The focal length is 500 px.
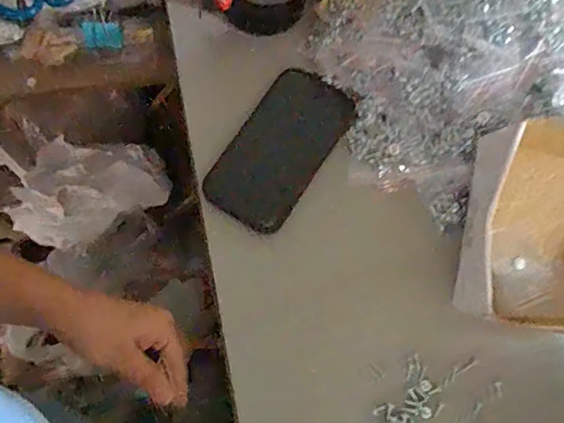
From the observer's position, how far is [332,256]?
0.46 m

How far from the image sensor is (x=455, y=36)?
1.447 feet

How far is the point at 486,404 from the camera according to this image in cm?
41.1

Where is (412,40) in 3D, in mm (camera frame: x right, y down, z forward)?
(118, -155, 460)

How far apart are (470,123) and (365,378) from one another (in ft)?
0.79

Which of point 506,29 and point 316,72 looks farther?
point 316,72

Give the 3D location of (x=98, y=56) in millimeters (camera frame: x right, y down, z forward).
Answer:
(-216, -183, 580)

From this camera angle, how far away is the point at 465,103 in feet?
1.47

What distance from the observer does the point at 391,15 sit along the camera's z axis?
1.538 feet

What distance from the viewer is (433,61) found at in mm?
450

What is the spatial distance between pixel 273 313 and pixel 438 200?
18.1 cm

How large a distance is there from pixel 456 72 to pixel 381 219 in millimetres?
144

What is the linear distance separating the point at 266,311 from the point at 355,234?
0.354 ft

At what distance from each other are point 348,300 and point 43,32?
44.1 centimetres

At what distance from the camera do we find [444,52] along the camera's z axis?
1.458 feet

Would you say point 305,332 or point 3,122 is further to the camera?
point 3,122

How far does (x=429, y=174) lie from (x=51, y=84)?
1.468 feet

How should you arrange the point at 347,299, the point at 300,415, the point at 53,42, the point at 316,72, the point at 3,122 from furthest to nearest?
the point at 3,122 > the point at 53,42 > the point at 316,72 > the point at 347,299 > the point at 300,415

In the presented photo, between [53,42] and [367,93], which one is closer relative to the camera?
[367,93]

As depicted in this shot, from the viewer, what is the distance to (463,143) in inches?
18.09

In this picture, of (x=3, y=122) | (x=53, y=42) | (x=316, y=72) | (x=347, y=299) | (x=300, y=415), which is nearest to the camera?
(x=300, y=415)

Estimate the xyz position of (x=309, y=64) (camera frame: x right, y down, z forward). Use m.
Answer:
(0.027, -0.145, 0.493)

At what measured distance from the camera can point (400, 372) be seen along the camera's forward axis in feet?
1.36
